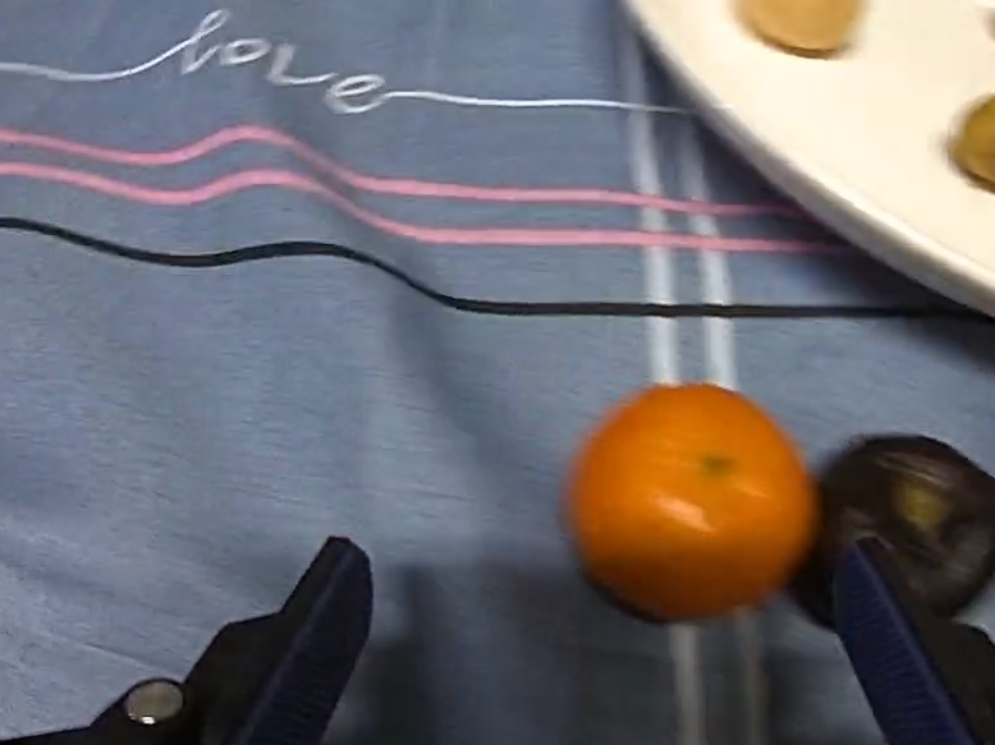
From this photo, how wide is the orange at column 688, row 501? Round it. About 4 cm across.
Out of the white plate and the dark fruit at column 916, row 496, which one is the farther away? The white plate is the farther one.
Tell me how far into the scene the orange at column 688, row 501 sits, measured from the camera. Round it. It's roughly 13 cm from the lens.
